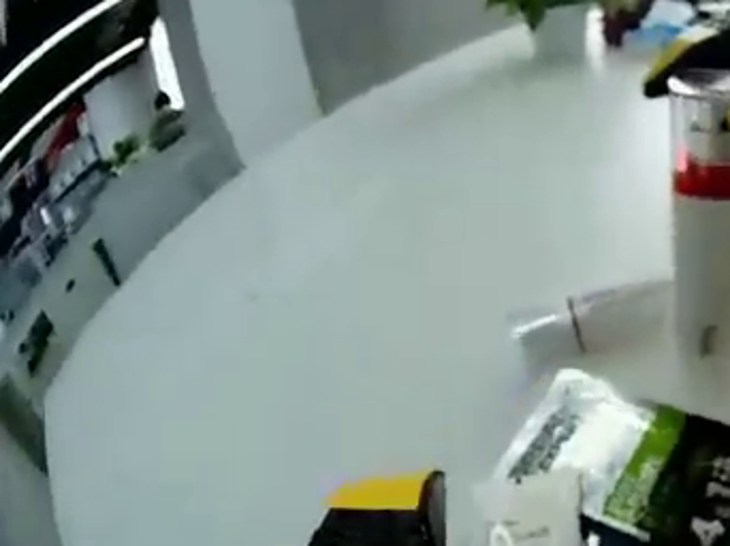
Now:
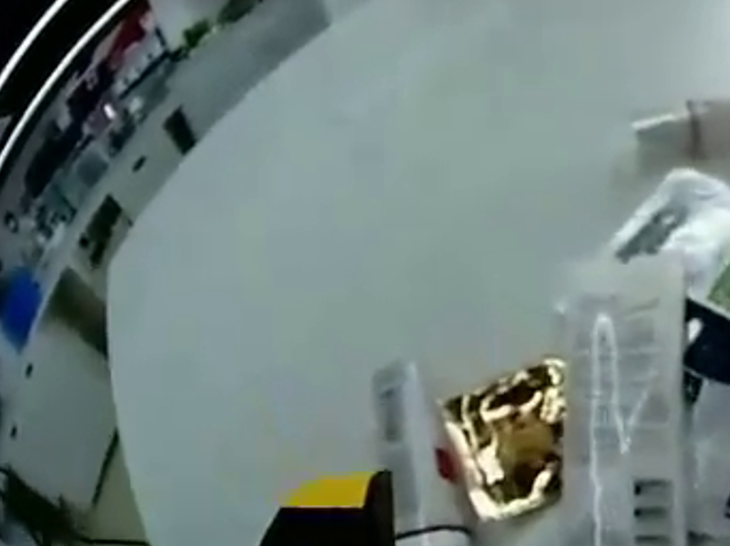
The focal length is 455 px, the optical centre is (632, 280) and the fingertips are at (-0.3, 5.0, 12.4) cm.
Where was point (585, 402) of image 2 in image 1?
out of view
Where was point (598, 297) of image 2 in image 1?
[495, 522]
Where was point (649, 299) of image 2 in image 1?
[542, 527]
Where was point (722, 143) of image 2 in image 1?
[606, 341]
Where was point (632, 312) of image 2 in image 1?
[528, 538]
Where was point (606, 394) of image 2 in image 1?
out of view
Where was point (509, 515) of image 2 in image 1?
out of view
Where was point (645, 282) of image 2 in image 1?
[538, 505]
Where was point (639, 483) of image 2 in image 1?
out of view
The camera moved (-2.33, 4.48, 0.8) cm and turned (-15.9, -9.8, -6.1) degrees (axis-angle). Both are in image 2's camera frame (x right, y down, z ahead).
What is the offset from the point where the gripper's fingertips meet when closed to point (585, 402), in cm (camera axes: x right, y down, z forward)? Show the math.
Same point in image 1: out of view, so can't triangulate
Estimated depth ≈ 17.4 cm
Right of the camera = (x - centre x) · depth / focal length = (585 - 632) · 17.4 / 455 = -1.8 cm
Down from the camera = (y - centre y) · depth / focal length = (402 - 280) · 17.4 / 455 = 4.7 cm
Offset = (right, down, depth) - fingertips = (-1.8, 4.7, 17.4) - (-0.3, 5.0, 12.4) = (-1.5, -0.3, 5.0) cm
Between the fingers? no
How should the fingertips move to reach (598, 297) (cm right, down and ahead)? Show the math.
Same point in image 1: (495, 522)
Lens distortion: too large to triangulate
Estimated depth ≈ 20.9 cm
Right of the camera = (x - centre x) · depth / focal length = (598 - 632) · 20.9 / 455 = -1.6 cm
Down from the camera = (y - centre y) · depth / focal length = (297 - 280) · 20.9 / 455 = 0.8 cm
Offset = (right, down, depth) - fingertips = (-1.6, 0.8, 20.9) - (-0.3, 5.0, 12.4) = (-1.3, -4.2, 8.5) cm
Between the fingers? no
